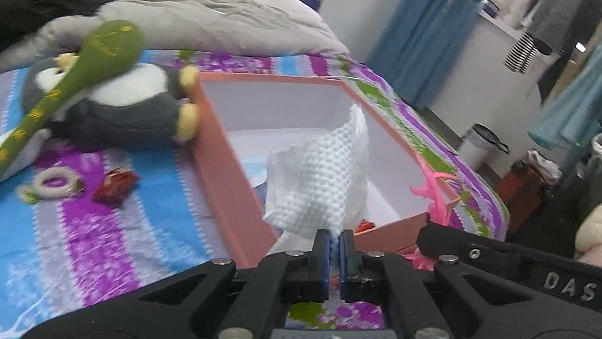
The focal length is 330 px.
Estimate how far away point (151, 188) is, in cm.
42.3
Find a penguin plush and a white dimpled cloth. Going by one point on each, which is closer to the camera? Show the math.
Penguin plush: pixel (139, 108), depth ~ 40.4 cm
White dimpled cloth: pixel (317, 180), depth ~ 16.0 cm
Comparison: 16.0 < 40.4
Answer: white dimpled cloth
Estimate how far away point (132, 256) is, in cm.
32.9
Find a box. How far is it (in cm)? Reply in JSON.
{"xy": [252, 116], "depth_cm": 59.7}
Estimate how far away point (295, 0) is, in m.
1.29
